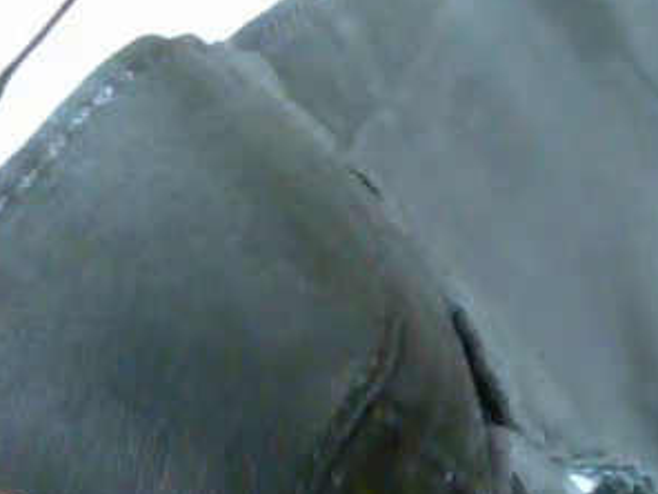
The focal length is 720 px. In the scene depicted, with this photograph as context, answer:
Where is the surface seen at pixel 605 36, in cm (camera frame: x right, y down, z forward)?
(9.7, -7.4, 24.1)

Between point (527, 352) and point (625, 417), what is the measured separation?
6.3cm

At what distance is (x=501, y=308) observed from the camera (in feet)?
0.79

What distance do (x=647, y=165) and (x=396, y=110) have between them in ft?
0.36

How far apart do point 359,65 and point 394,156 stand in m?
0.03

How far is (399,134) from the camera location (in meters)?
0.22

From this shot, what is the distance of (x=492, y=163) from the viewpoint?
0.23 m

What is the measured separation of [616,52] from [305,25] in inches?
4.63

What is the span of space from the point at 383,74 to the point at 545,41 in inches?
2.41

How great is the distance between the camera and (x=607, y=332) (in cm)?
26.3

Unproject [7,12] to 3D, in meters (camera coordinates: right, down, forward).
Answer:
(-0.069, -0.051, 0.175)

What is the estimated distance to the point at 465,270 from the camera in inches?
9.19

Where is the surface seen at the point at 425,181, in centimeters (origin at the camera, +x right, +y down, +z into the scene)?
(3.0, -2.0, 22.2)

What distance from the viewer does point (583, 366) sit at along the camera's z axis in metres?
0.26

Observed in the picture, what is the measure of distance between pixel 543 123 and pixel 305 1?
0.294 feet

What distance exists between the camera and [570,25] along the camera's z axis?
233 millimetres

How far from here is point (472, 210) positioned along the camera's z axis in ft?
0.76

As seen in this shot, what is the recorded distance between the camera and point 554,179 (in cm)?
24.1
